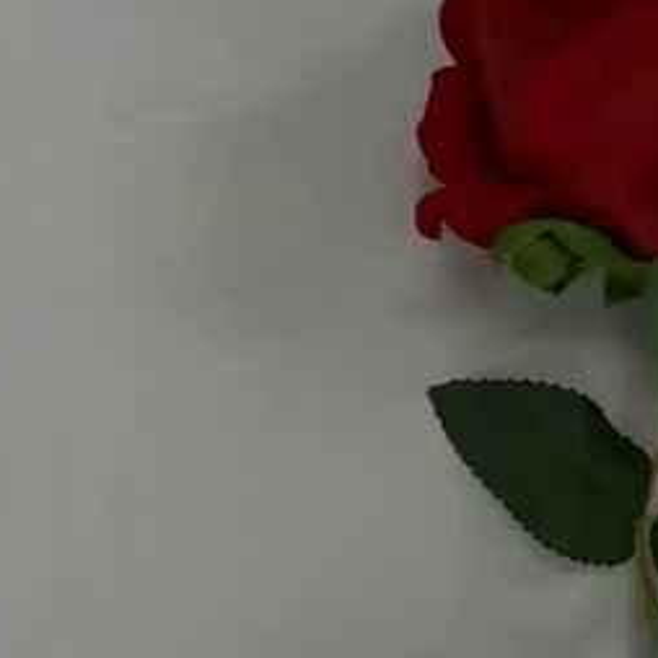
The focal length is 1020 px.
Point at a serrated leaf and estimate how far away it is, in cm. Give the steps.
Location: (555, 465)
Edges: (476, 381), (633, 539)
Span in the image = √((633 − 476)² + (539 − 381)²) = 223 px
True span ≈ 5.1 cm
Distance = focal length × true span / span in the image = 1020 × 5.1 / 223 = 23.3 cm
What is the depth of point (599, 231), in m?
0.178
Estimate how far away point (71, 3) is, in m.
0.196
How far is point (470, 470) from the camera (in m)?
0.227
